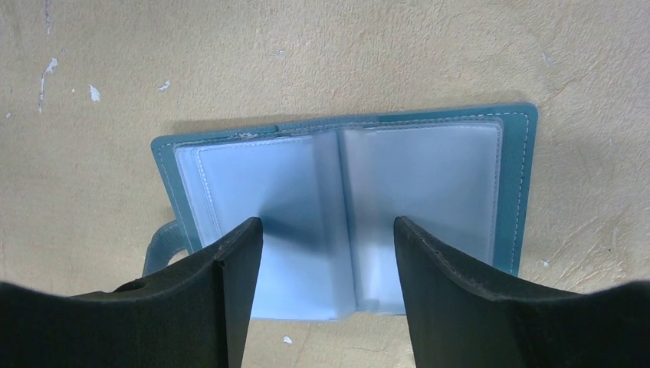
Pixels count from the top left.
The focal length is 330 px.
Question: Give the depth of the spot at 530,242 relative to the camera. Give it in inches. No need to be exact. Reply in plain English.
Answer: The spot at 530,242 sits about 6in away.

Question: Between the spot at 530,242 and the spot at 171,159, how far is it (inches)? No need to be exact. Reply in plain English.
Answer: About 7in, straight-line.

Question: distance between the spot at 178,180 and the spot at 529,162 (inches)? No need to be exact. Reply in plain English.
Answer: The distance is about 6in.

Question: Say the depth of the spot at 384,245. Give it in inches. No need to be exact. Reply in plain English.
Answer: Estimated at 6in.

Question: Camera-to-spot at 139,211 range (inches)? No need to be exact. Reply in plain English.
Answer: 7in or so.

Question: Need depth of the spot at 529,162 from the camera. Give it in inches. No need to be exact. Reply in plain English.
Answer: Its depth is about 5in.

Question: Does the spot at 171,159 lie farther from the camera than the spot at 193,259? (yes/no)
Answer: Yes.

